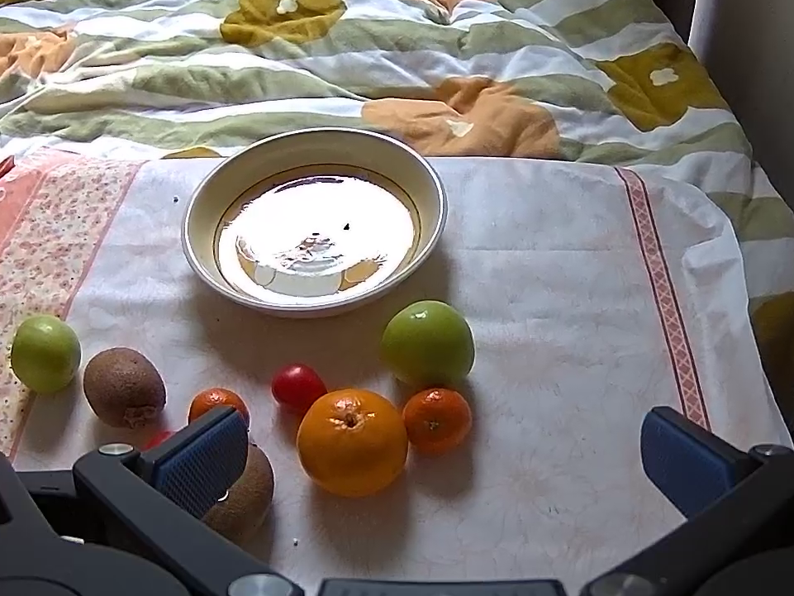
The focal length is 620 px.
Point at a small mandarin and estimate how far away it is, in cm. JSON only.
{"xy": [437, 417], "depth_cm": 34.2}
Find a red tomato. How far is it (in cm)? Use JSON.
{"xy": [299, 384], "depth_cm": 36.4}
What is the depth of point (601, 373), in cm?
39.9
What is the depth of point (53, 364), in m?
0.35
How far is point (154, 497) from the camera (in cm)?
7.5
